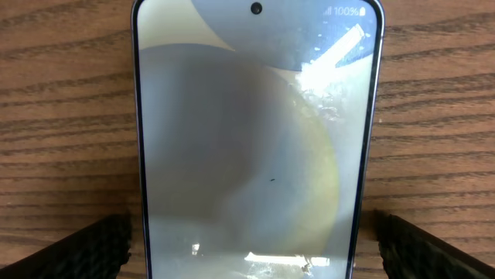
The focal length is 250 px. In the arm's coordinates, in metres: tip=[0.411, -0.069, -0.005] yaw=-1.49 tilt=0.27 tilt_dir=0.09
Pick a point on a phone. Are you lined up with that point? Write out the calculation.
Phone: at (257, 70)
Where the gripper would land: (245, 229)
Error right in the image ~ 0.004 m
Error up in the image ~ 0.058 m
Image right, in the arm's axes = (cos(yaw), sin(yaw)) = (cos(-1.49), sin(-1.49)) = (0.081, -0.997)
Image up, in the arm's axes = (-sin(yaw), cos(yaw)) = (0.997, 0.081)
Move = error right * image right + error up * image up = 0.004 * (0.081, -0.997) + 0.058 * (0.997, 0.081) = (0.058, 0.001) m
Target = tip + move = (0.411, -0.069) + (0.058, 0.001) = (0.469, -0.068) m
Length of the move = sqrt(0.058**2 + 0.001**2) = 0.058 m
Lined up (within 0.02 m)? 0.058 >= 0.02, so no
